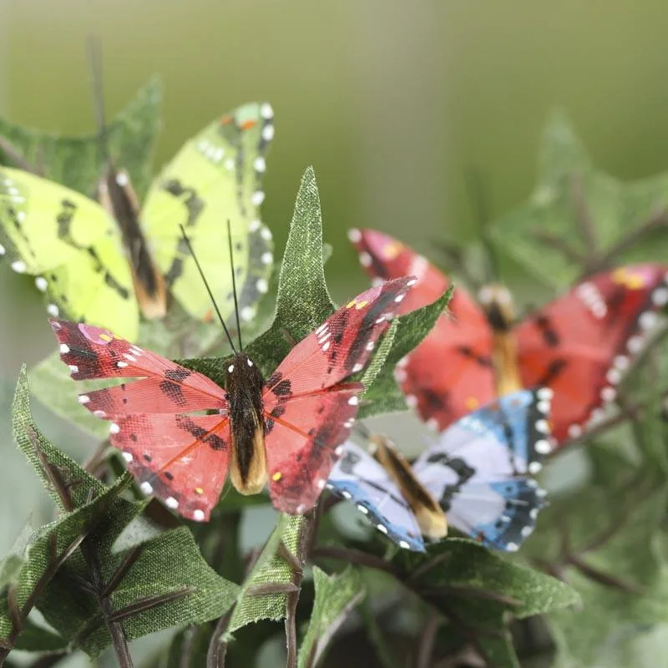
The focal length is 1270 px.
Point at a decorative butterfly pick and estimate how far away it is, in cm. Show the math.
Position in the image: (239, 412)
Endpoints: (86, 407), (361, 387)
Span in pixels = √((361 − 86)² + (407 − 387)²) = 276 px
Physical span ≈ 5.5 cm
Depth = focal length × physical span / span in pixels = 1270 × 5.5 / 276 = 25.3 cm
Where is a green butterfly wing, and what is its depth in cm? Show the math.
Position in the image: (208, 211)
Endpoints: (199, 316), (228, 114)
Span in pixels = √((228 − 199)² + (316 − 114)²) = 204 px
Physical span ≈ 4.9 cm
Depth = focal length × physical span / span in pixels = 1270 × 4.9 / 204 = 30.5 cm
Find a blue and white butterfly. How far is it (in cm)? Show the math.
Position in the image: (457, 478)
Endpoints: (356, 506), (549, 451)
Span in pixels = √((549 − 356)² + (506 − 451)²) = 201 px
Physical span ≈ 4.5 cm
Depth = focal length × physical span / span in pixels = 1270 × 4.5 / 201 = 28.4 cm
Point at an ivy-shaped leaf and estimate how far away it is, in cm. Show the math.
Position in the image: (107, 567)
Endpoints: (14, 402), (169, 624)
Span in pixels = √((169 − 14)² + (624 − 402)²) = 271 px
Physical span ≈ 5.5 cm
Depth = focal length × physical span / span in pixels = 1270 × 5.5 / 271 = 25.8 cm
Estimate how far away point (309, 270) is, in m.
0.26
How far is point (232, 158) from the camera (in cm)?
30.9
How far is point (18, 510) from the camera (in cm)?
34.9
